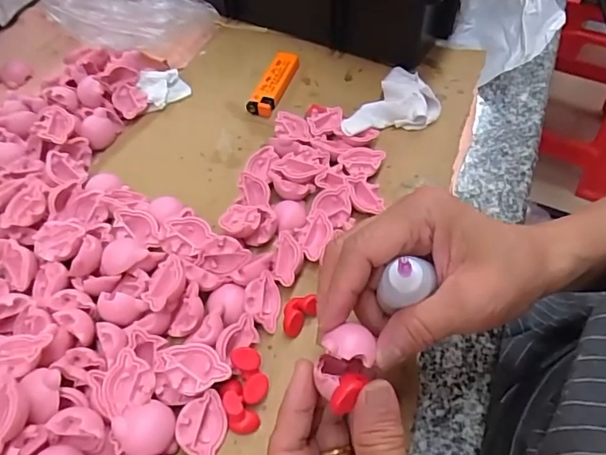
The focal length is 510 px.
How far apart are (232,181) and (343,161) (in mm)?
91

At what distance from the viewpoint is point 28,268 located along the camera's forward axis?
34.7cm

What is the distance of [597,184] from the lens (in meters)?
1.370

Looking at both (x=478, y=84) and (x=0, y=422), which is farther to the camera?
(x=478, y=84)

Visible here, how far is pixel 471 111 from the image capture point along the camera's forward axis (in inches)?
18.16

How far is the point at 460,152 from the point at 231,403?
278 millimetres

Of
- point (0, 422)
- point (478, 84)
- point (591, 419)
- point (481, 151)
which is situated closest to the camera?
point (591, 419)

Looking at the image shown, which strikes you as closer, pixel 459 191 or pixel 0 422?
pixel 0 422

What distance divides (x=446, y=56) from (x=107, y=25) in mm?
326

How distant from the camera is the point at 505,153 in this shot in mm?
429

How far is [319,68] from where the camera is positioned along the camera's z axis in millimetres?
496

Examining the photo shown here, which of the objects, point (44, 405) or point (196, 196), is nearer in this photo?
point (44, 405)

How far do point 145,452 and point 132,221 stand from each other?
0.524ft

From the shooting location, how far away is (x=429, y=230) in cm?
23.9

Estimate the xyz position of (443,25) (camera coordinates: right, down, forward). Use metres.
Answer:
(0.144, -0.208, 0.508)

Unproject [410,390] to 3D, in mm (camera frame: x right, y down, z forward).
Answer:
(65, 98, 307)

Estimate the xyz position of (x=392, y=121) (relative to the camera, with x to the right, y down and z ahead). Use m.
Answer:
(0.079, -0.093, 0.440)

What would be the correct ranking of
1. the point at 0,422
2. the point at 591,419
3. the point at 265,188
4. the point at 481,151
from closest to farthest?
the point at 591,419 < the point at 0,422 < the point at 265,188 < the point at 481,151

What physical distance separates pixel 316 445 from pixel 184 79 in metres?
0.354

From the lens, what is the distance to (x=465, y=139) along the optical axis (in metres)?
0.437

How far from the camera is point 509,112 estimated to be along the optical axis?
46.4cm

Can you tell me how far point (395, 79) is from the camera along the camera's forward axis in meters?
0.446
